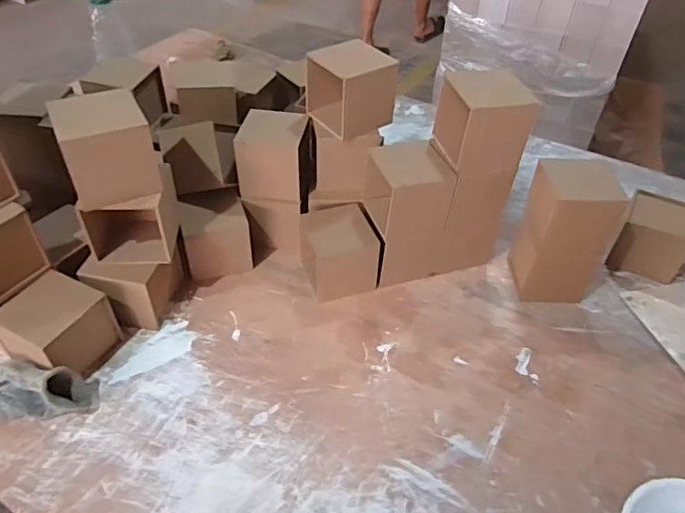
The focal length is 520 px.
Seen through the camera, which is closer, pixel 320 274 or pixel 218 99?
pixel 320 274

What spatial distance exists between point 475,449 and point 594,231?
398 mm

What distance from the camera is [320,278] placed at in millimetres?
850

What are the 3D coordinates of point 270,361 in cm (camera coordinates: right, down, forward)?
(-11.2, 16.2, 80.7)

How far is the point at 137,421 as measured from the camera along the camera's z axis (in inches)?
28.52

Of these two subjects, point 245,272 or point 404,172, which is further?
point 245,272

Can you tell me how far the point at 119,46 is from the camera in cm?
114.1

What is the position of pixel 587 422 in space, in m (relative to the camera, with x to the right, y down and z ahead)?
(0.345, 0.234, 0.735)

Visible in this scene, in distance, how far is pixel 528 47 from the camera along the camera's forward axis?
190.8cm

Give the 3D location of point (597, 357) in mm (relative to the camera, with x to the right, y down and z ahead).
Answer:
(400, 159, 818)

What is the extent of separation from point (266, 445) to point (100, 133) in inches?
18.00

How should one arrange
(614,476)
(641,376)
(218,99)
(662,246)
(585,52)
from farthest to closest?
(585,52), (218,99), (662,246), (641,376), (614,476)

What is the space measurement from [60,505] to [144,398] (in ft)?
0.530

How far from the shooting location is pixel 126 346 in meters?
0.817

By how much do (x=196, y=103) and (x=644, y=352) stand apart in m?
0.906

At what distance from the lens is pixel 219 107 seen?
1047 millimetres

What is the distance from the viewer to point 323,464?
0.692m

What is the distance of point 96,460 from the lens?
2.238ft

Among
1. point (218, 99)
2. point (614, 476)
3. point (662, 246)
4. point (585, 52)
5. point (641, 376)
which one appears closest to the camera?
point (614, 476)

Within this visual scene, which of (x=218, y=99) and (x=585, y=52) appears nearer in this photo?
(x=218, y=99)

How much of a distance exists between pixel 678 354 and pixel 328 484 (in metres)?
0.579

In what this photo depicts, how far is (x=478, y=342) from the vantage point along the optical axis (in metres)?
0.852

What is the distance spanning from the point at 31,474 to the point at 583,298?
87.9 centimetres
